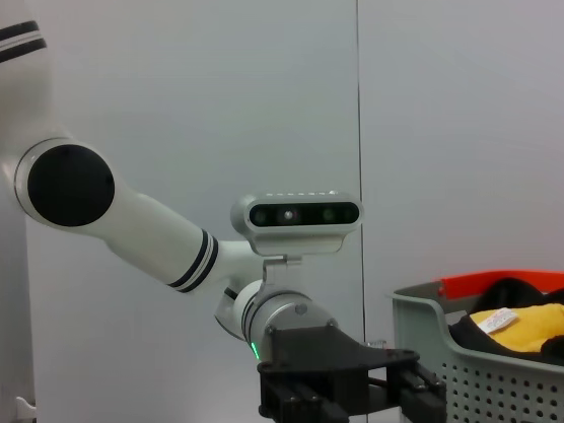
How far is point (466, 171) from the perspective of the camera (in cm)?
72.7

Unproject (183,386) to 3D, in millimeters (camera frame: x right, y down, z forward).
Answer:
(-118, 210, 734)

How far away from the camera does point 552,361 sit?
1.454ft

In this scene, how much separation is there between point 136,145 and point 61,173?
33.0 centimetres

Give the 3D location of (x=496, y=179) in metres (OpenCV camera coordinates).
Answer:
(0.254, -0.038, 0.729)

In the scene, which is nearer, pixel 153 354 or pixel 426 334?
pixel 426 334

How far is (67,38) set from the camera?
2.315 feet

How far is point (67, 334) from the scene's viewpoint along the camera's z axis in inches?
28.57

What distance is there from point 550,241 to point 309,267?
0.289 metres

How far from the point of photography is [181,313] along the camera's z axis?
2.393 ft

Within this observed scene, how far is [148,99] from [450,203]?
37.4cm

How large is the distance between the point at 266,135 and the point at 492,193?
0.908ft

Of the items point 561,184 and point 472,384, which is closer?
point 472,384

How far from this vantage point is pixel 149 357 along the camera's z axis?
73.0 centimetres

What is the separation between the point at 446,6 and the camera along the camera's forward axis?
71.2cm

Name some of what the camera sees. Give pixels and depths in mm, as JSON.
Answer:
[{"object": "box", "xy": [486, 403], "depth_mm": 471}]

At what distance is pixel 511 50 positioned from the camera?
71.8cm
